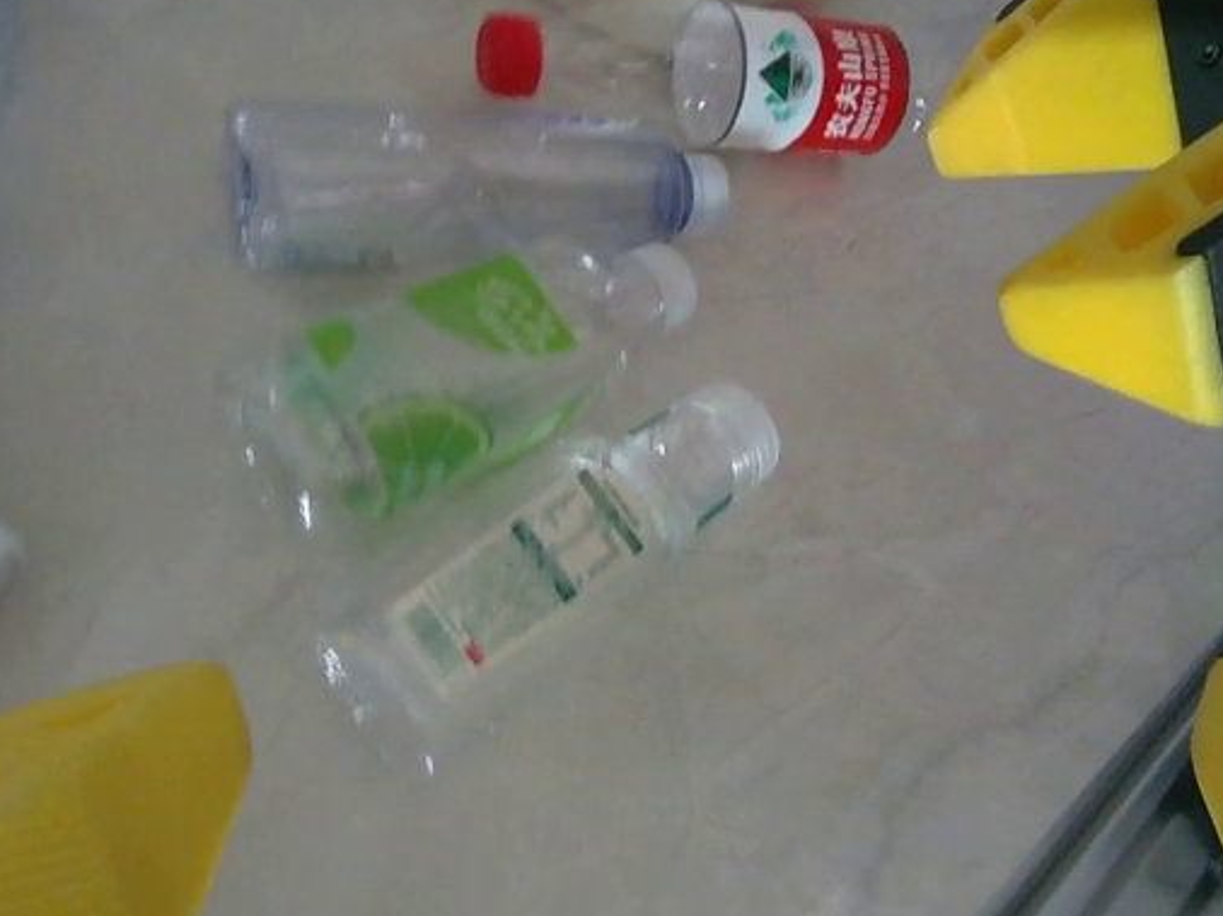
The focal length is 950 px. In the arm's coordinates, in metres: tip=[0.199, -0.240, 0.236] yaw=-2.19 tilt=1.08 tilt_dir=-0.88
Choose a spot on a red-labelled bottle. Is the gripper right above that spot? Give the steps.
Red-labelled bottle: at (798, 73)
Where the gripper would land: (362, 869)
Offset right in the picture ≈ 0.113 m
Offset up in the picture ≈ 0.300 m
Picture right, in the arm's axes = (cos(yaw), sin(yaw)) = (cos(-2.19), sin(-2.19)) = (-0.580, -0.814)
Picture up, in the arm's axes = (-sin(yaw), cos(yaw)) = (0.814, -0.580)
Move = offset right * picture right + offset up * picture up = 0.113 * (-0.580, -0.814) + 0.300 * (0.814, -0.580) = (0.179, -0.266) m
Goal = tip + move = (0.199, -0.240) + (0.179, -0.266) = (0.378, -0.506) m
Distance to move = sqrt(0.179^2 + (-0.266)^2) = 0.321 m
Lined up (within 0.02 m)? 0.321 >= 0.02, so no
